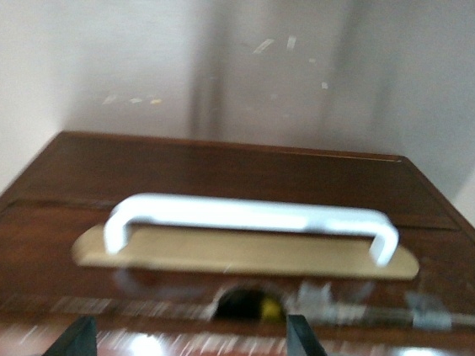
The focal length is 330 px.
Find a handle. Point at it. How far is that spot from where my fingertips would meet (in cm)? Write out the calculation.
Where the fingertips would meet: at (191, 329), depth ≈ 16.4 cm
Handle: at (148, 208), depth ≈ 17.1 cm
Forward = object depth − fingertip depth = 17.1 − 16.4 = 0.7 cm
Right of the fingertips ≈ -2.3 cm
Down from the fingertips ≈ -6.1 cm
Straight-line distance = √(forward² + right² + down²) = √(0.7² + (-2.3)² + (-6.1)²) = 6.6 cm
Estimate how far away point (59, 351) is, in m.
0.120
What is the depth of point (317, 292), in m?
0.173
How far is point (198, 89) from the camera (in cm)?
28.8
